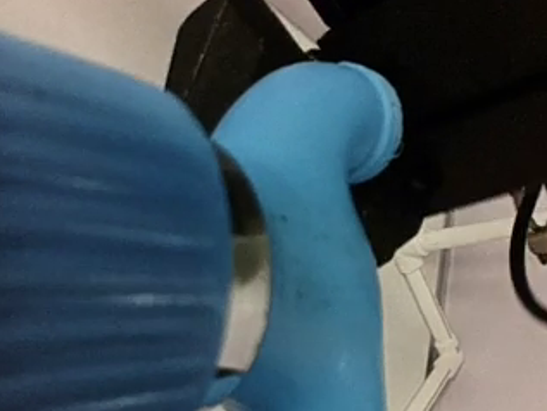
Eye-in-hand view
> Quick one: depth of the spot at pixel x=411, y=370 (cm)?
76.4 centimetres
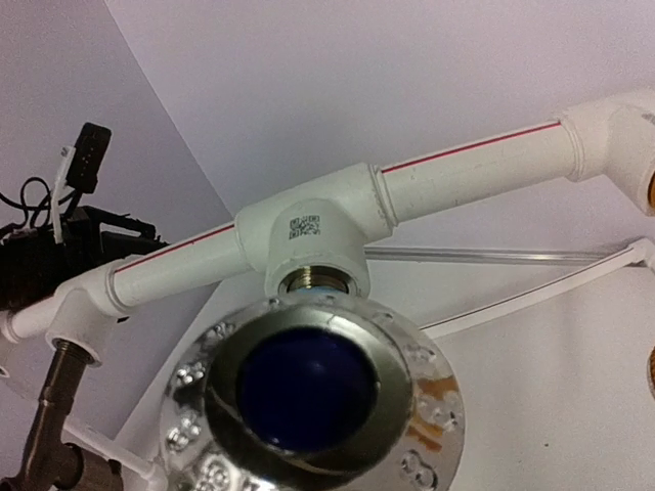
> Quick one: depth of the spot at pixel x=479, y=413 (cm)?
39.8 centimetres
